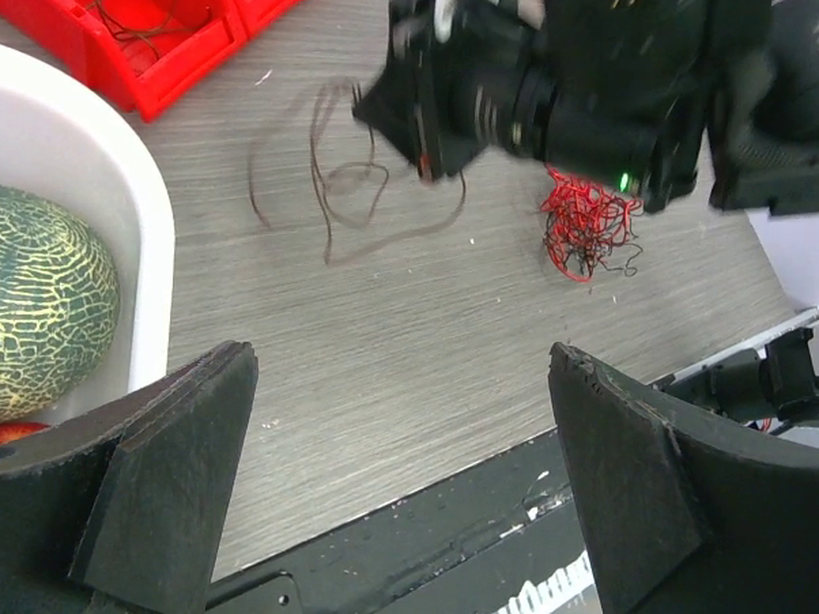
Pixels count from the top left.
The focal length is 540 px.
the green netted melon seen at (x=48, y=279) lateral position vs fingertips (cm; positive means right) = -16
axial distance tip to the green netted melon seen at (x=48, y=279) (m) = 0.08
